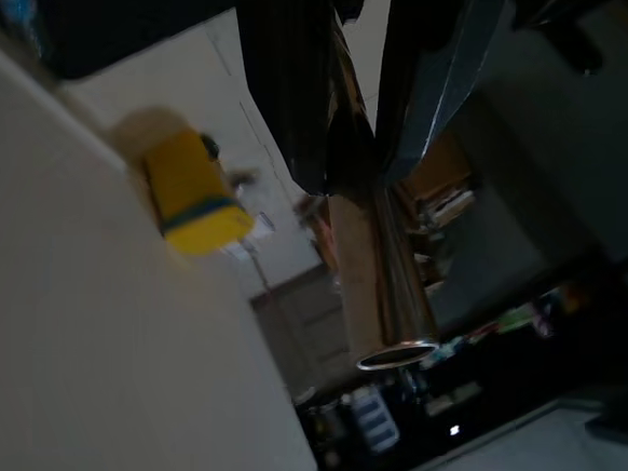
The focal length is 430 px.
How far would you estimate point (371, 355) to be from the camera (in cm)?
8.3

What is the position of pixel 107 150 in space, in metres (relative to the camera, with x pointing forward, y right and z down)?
(0.912, -0.444, -0.183)

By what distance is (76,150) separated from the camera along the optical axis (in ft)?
2.650

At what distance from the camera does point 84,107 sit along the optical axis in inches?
34.83

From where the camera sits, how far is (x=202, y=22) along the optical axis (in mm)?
851

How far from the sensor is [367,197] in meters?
0.091

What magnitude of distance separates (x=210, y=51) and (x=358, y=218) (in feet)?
3.103

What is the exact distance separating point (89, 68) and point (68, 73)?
0.129 ft

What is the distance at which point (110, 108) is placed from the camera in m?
0.931

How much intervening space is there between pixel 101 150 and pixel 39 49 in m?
0.220

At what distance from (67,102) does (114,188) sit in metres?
0.186

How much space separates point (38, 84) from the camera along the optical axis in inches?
29.45

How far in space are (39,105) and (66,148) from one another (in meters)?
0.083

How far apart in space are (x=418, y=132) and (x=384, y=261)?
2.7cm

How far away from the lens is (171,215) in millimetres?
1019

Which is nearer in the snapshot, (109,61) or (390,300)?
(390,300)

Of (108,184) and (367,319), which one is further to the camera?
(108,184)

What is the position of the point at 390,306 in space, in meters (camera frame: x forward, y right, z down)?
(0.082, 0.015, 0.014)

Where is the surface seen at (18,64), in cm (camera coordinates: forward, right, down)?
(70.9, -49.7, -28.8)

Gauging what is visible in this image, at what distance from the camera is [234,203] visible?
1.019m

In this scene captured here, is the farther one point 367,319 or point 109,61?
point 109,61
